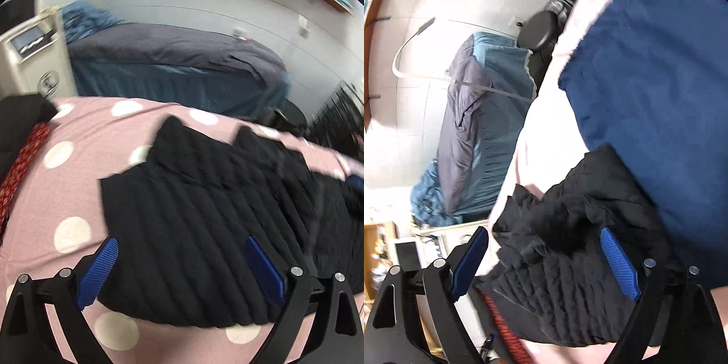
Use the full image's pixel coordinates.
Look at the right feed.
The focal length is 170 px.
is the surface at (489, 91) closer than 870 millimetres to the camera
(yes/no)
Yes.
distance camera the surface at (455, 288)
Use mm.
The camera is 60 millimetres from the surface at (455, 288).
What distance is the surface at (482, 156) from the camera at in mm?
Approximately 961 millimetres.
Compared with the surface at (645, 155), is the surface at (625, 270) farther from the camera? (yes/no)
No.
